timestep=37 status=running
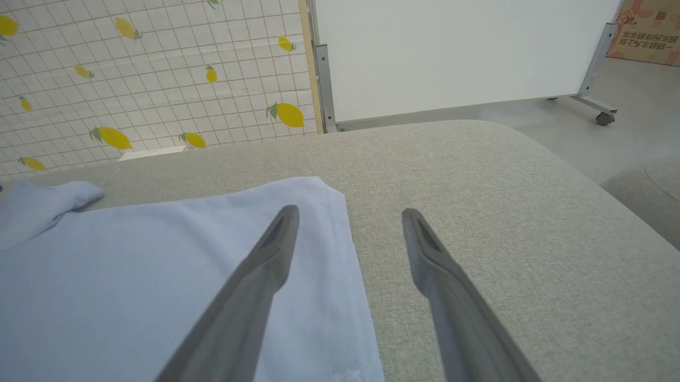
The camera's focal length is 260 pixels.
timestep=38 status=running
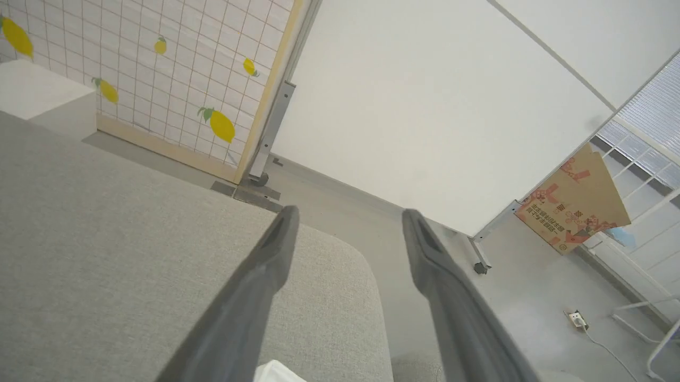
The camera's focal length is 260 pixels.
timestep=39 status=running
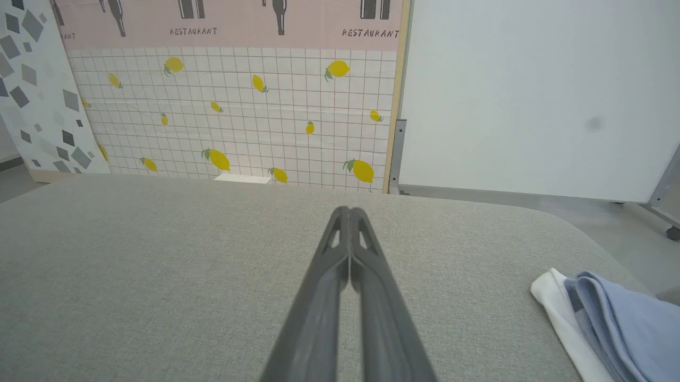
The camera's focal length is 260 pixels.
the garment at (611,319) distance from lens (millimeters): 208
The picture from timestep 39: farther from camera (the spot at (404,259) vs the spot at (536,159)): spot at (536,159)
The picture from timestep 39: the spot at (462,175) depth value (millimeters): 1153
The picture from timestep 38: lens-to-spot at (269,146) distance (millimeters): 1010
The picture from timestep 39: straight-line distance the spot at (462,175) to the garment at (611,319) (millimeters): 1009
